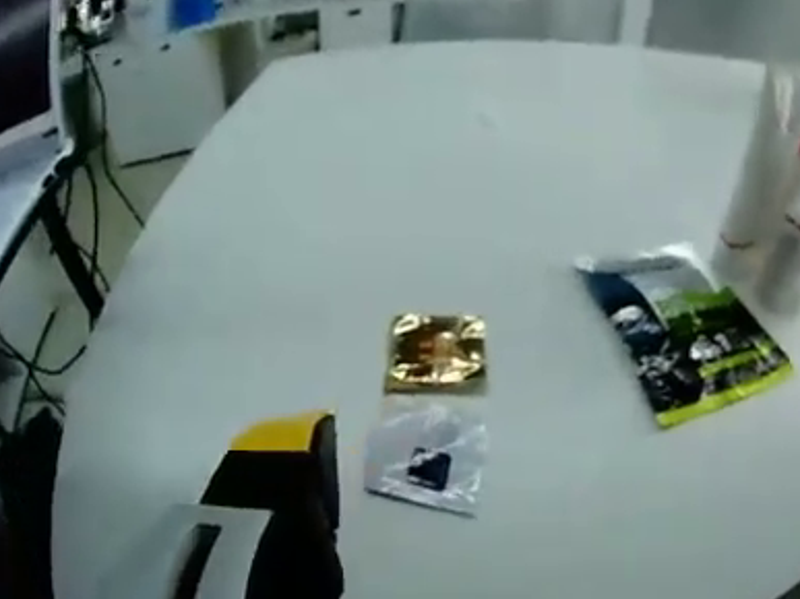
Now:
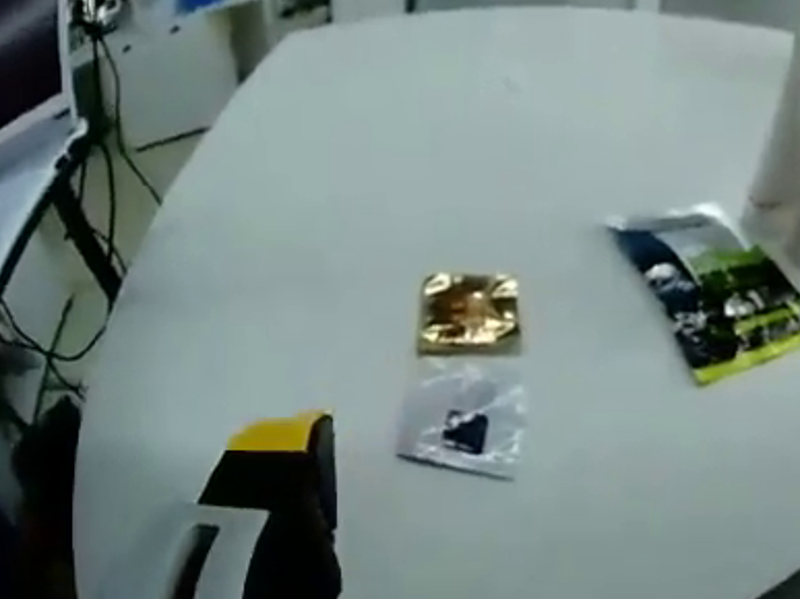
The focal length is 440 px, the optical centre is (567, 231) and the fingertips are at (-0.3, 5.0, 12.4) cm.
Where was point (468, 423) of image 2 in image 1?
[431, 461]
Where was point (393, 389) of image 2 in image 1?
[361, 423]
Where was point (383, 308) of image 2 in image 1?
[353, 345]
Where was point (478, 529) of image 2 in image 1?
[440, 564]
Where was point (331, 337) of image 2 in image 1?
[303, 371]
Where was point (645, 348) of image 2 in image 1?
[610, 390]
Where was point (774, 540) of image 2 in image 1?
[742, 573]
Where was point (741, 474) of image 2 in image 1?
[704, 514]
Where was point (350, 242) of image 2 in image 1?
[324, 277]
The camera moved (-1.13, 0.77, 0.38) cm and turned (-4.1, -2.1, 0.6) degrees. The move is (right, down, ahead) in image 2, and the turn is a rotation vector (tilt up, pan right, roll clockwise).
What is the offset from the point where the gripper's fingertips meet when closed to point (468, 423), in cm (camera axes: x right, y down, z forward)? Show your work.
In image 1: (431, 461)
Lens distortion: too large to triangulate
Estimated depth ≈ 21.1 cm
Right of the camera ≈ -5.2 cm
Down from the camera ≈ 10.1 cm
Offset = (right, down, depth) − fingertips = (-5.2, 10.1, 21.1) − (-0.3, 5.0, 12.4) = (-4.9, 5.1, 8.7) cm
Between the fingers? no
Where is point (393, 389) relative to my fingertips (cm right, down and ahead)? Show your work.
In image 1: (361, 423)
Lens distortion: too large to triangulate
Estimated depth ≈ 22.0 cm
Right of the camera ≈ -9.7 cm
Down from the camera ≈ 8.8 cm
Offset = (right, down, depth) − fingertips = (-9.7, 8.8, 22.0) − (-0.3, 5.0, 12.4) = (-9.4, 3.8, 9.6) cm
Between the fingers? no
